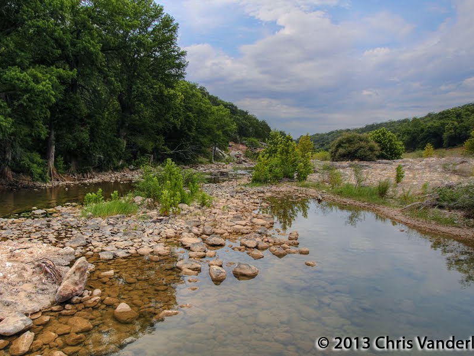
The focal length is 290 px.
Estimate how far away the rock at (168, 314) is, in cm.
435.5
